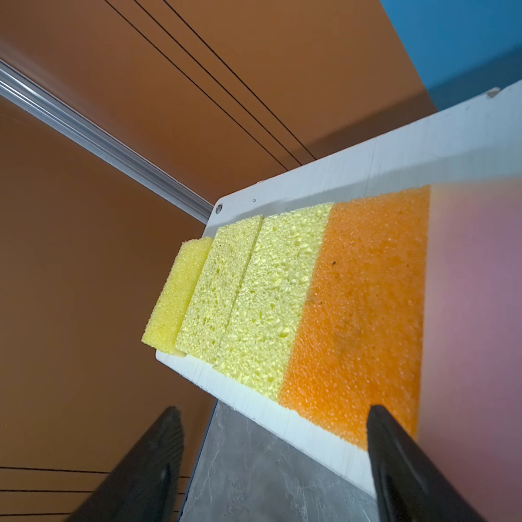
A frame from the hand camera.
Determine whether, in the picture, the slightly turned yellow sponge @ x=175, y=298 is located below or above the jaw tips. Above
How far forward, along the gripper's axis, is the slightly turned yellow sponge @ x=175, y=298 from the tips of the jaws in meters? 0.190 m
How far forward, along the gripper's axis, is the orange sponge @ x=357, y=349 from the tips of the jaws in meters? 0.038 m
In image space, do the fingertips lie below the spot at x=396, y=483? No
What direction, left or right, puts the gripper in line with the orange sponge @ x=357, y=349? Right
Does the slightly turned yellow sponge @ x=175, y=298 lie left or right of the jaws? Left
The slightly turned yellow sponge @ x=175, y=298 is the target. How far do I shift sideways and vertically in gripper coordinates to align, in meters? Left 0.099 m and down 0.088 m
